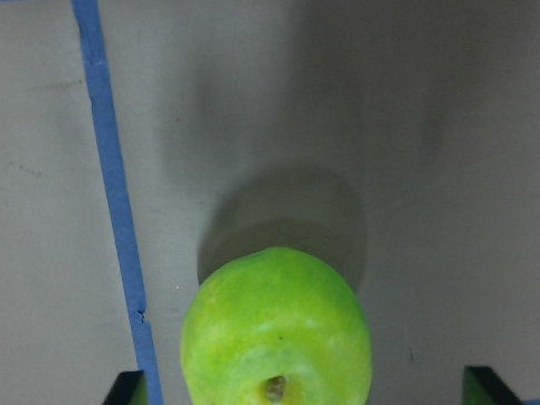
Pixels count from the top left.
How far does the apple at pixel (x=276, y=366) sit from the gripper fingertips?
Options: 18 mm | 71 mm | 35 mm
35 mm
